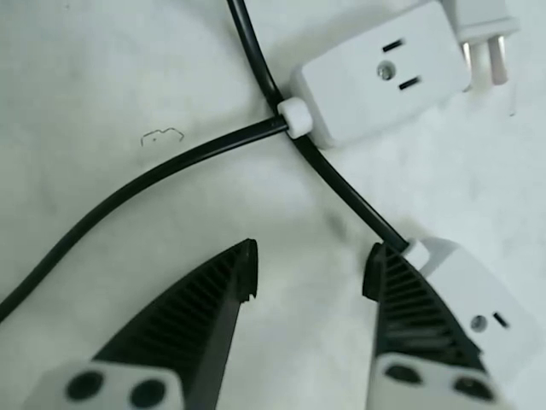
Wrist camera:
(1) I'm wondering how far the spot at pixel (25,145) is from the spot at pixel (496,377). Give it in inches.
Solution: About 6.7 in.
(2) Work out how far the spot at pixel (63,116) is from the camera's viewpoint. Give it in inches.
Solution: About 5.1 in.
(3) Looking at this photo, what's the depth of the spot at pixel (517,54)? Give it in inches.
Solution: About 5.6 in.
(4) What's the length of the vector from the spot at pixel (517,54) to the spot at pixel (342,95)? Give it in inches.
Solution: About 3.0 in.
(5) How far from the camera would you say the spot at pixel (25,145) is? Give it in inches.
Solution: About 5.0 in.
